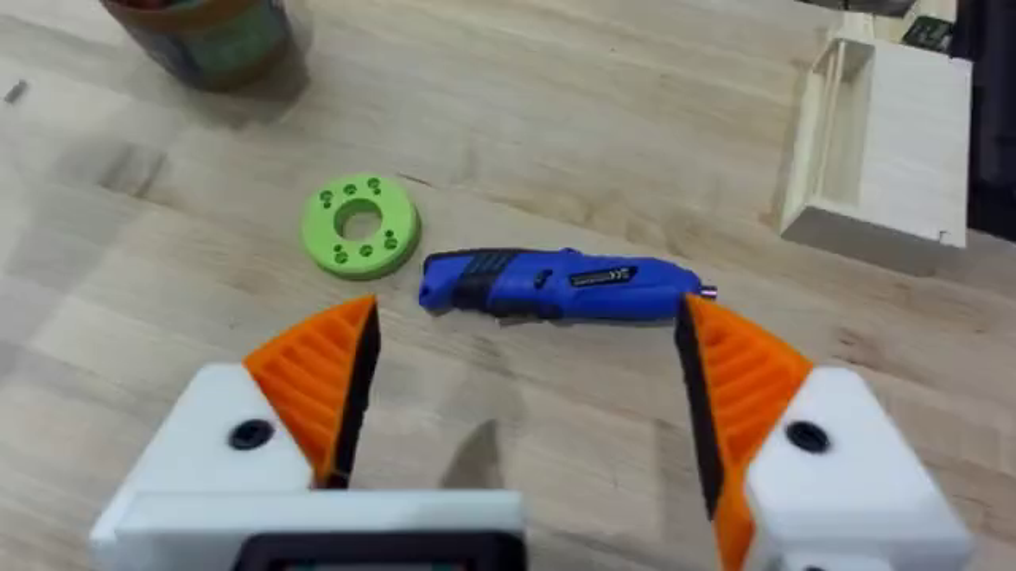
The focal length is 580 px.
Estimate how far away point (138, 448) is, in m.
0.41
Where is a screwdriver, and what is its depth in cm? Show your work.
Position in the image: (556, 286)
Opposite edges: (566, 322), (568, 249)
Span in the image = √((568 − 566)² + (322 − 249)²) = 73 px
Actual span ≈ 5.3 cm
Depth = focal length × actual span / span in the image = 580 × 5.3 / 73 = 42.1 cm
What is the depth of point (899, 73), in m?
0.48
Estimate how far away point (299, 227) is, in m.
0.47
